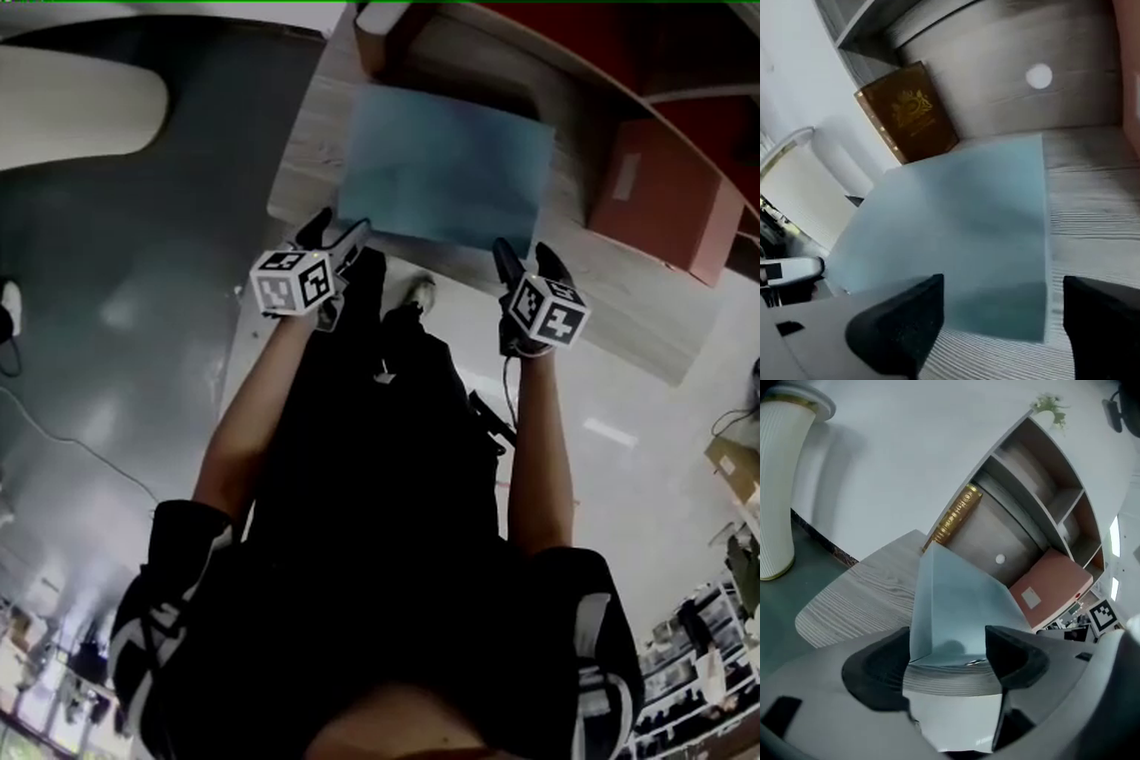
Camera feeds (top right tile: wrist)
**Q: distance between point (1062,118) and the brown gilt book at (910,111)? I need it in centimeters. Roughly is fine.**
32 cm.

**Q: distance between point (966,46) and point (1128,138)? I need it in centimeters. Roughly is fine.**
35 cm.

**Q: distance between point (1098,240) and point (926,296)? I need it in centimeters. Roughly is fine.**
17 cm.

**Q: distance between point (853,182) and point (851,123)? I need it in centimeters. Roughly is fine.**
76 cm.

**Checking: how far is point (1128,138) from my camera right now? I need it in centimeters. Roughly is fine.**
19 cm.

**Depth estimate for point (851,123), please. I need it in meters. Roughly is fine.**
0.77 m.

